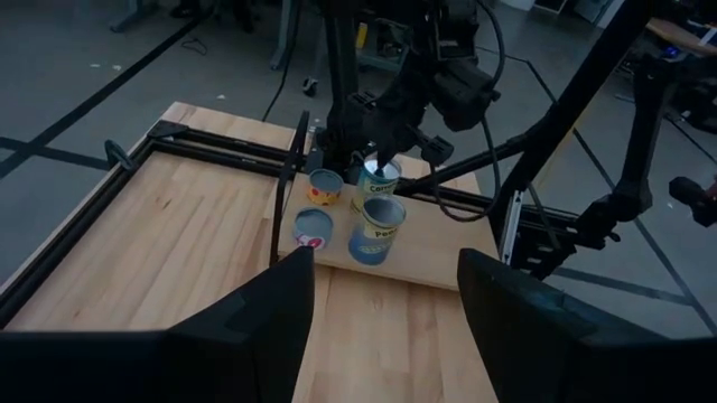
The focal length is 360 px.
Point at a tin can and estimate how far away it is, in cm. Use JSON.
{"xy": [374, 184], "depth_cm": 61.1}
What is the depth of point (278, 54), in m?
3.043
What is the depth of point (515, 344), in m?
0.076
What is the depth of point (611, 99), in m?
4.469
